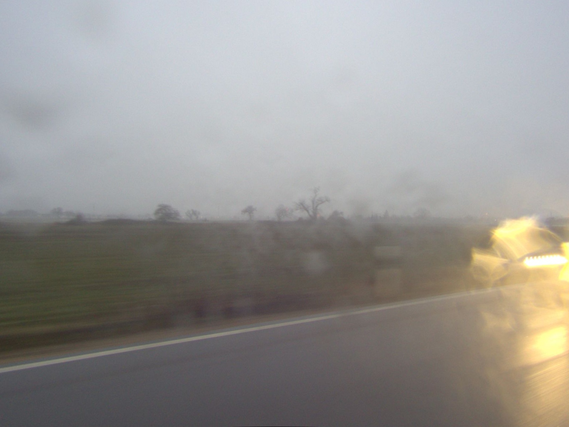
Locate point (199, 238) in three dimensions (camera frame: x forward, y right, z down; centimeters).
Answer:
(3805, -933, 260)

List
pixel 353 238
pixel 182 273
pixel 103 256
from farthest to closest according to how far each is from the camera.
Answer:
pixel 353 238 > pixel 103 256 > pixel 182 273

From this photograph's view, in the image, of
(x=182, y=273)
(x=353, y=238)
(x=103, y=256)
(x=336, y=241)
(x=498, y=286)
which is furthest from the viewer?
(x=353, y=238)

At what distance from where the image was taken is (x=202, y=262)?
18028mm

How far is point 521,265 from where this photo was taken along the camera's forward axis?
39.9ft

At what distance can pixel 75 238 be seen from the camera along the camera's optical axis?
35336mm

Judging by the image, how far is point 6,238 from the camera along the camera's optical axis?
109ft

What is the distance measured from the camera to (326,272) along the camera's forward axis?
50.2 feet

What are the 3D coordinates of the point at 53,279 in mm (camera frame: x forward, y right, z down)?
(13207, -8838, 2424)

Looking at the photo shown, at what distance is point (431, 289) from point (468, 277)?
2.06 meters

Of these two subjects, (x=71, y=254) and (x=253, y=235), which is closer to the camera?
(x=71, y=254)

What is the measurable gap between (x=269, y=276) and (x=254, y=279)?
0.70 m

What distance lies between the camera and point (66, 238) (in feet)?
115

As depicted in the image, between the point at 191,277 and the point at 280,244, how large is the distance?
1737 cm

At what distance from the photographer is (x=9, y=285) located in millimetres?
12067

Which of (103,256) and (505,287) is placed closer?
(505,287)

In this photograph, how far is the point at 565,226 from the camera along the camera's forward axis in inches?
332

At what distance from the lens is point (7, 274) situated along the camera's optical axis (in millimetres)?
13784

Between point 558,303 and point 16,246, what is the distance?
32.2m

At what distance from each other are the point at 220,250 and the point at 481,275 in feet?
59.2

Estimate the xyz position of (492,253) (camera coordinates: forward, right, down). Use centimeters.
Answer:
(2542, 1487, 277)

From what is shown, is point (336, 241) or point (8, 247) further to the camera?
point (336, 241)

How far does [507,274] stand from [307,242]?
78.0ft
